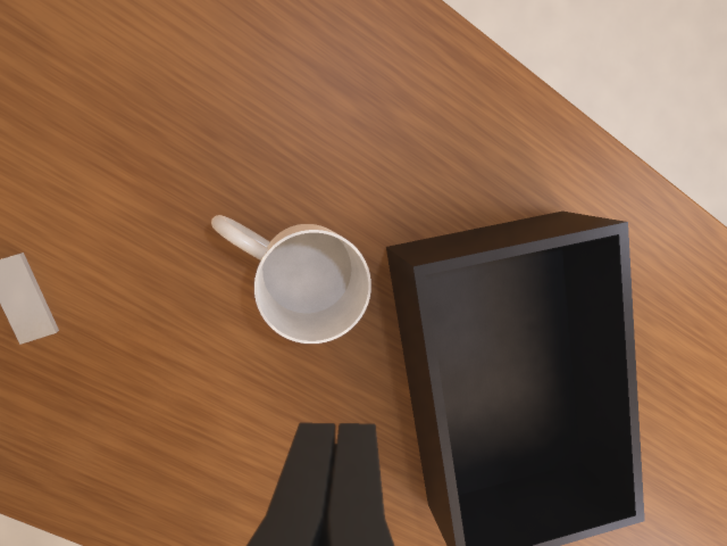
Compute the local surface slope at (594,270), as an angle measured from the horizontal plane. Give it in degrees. approx. 90 degrees
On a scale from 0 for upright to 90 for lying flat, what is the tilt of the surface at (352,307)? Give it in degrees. approx. 3 degrees
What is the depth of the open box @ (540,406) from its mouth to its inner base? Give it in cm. approx. 7.9 centimetres
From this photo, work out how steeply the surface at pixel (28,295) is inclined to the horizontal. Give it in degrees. approx. 0 degrees
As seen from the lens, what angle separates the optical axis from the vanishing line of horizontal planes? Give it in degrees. approx. 75 degrees
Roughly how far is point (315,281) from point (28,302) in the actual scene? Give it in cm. approx. 21.0 centimetres
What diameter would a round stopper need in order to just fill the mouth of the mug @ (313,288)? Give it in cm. approx. 7.6 centimetres
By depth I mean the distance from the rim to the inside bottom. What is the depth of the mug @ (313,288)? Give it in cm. approx. 6.1 centimetres
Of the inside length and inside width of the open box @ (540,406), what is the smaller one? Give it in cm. approx. 14.2 centimetres
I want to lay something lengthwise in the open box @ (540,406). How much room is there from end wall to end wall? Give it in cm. approx. 23.0 centimetres
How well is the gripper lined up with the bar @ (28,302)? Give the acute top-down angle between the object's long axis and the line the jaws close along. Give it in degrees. approx. 74 degrees
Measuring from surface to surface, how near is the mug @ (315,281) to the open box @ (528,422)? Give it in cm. approx. 2.6 centimetres
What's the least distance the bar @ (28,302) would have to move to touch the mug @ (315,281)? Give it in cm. approx. 14.1 centimetres
